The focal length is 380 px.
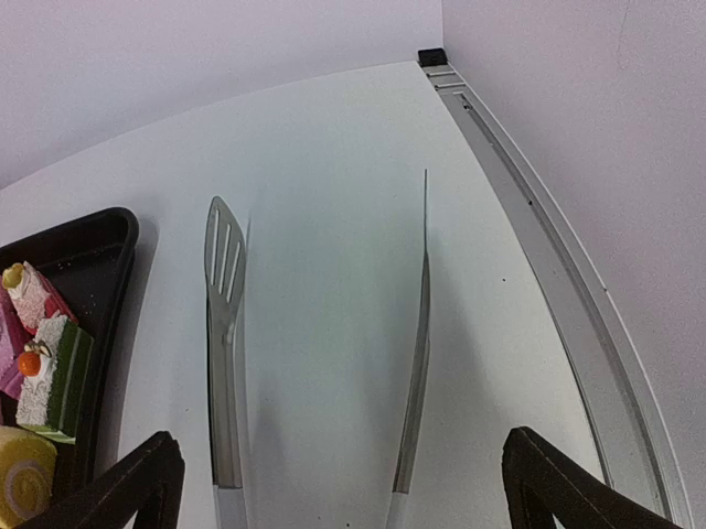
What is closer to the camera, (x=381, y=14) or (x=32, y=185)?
(x=381, y=14)

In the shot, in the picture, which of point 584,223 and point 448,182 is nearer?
point 584,223

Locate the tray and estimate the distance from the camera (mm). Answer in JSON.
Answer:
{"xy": [88, 248], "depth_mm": 252}

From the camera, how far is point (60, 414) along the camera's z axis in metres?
0.143

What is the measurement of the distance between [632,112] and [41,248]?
0.411m

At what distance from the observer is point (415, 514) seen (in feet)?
0.409

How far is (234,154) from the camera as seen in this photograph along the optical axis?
0.967 ft

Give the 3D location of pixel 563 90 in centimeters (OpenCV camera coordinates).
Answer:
(12.9, -10.3, 18.3)

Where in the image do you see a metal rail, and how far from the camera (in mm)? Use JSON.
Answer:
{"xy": [552, 274], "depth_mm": 186}

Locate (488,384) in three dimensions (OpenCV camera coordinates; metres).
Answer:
(0.062, 0.052, 0.152)

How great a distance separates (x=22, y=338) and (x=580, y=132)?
0.362 m

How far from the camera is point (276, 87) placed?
366 mm

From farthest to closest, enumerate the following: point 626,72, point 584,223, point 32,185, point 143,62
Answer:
point 32,185 → point 143,62 → point 584,223 → point 626,72

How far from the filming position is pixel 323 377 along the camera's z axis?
168 millimetres

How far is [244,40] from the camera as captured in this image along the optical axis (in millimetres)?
341

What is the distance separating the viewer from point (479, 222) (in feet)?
0.686

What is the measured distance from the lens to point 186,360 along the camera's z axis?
0.183 metres

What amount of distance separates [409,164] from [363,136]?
0.053 meters

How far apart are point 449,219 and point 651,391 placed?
0.149 metres
